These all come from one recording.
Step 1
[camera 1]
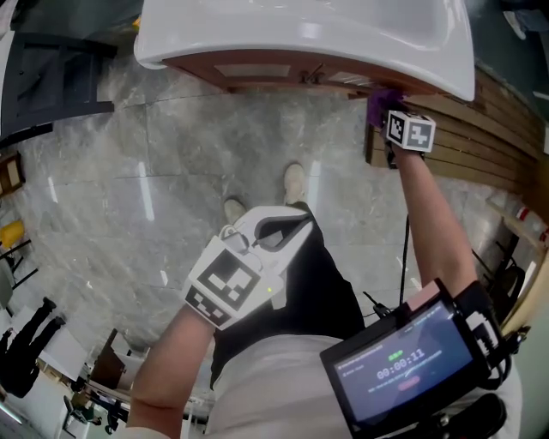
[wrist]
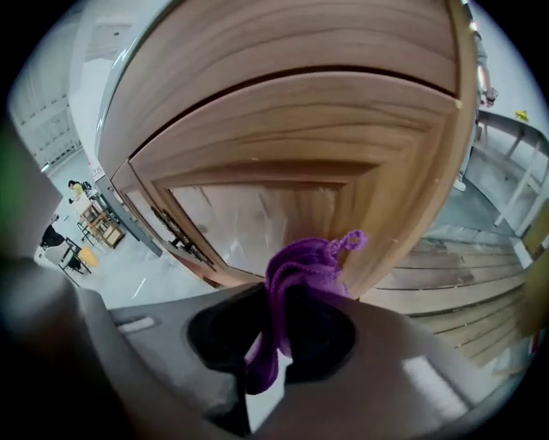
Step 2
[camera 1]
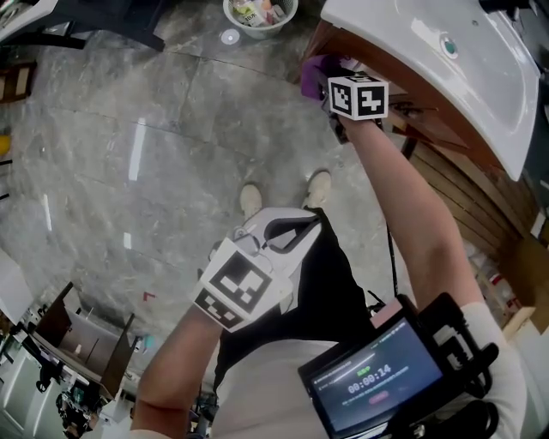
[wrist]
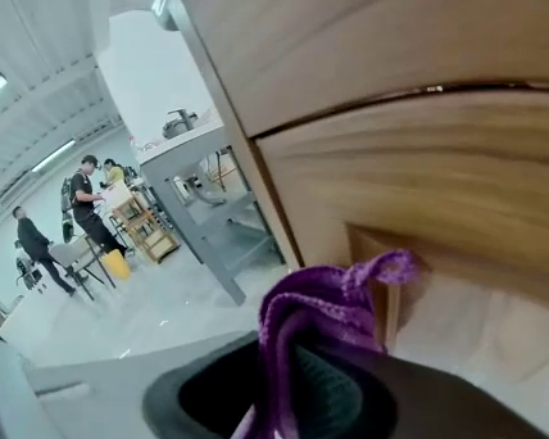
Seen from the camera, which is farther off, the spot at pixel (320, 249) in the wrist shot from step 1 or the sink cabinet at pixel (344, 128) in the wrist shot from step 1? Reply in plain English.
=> It would be the spot at pixel (320, 249) in the wrist shot from step 1.
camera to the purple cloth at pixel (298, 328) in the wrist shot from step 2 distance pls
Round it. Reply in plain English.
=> It's 9 centimeters away.
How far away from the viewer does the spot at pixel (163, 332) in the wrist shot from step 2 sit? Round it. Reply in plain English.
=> The camera is 95 centimeters from the spot at pixel (163, 332) in the wrist shot from step 2.
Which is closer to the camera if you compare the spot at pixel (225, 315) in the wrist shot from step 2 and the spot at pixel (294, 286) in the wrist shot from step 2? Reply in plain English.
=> The closer one is the spot at pixel (294, 286) in the wrist shot from step 2.
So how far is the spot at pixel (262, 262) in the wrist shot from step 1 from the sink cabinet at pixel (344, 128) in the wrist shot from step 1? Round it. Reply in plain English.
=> Around 17 centimeters.
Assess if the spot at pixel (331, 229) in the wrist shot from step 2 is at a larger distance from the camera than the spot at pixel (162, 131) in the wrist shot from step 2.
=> Nope.
